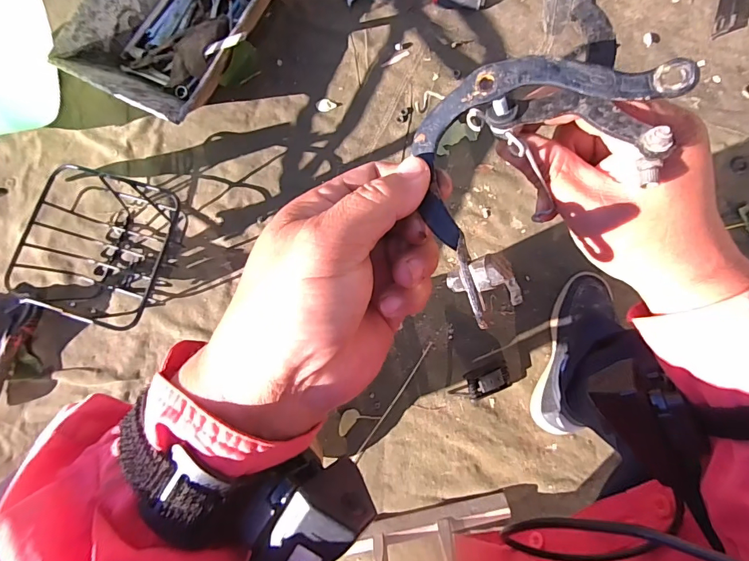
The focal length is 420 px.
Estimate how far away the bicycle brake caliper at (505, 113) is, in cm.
20.3
